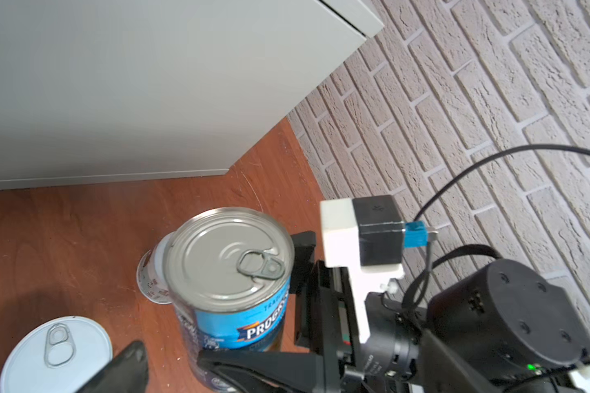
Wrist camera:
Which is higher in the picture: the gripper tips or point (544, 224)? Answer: point (544, 224)
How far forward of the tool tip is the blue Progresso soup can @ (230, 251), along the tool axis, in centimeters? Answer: 9 cm
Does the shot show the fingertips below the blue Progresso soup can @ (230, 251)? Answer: yes
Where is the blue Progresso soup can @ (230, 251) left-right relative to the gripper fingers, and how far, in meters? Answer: left: 0.03 m
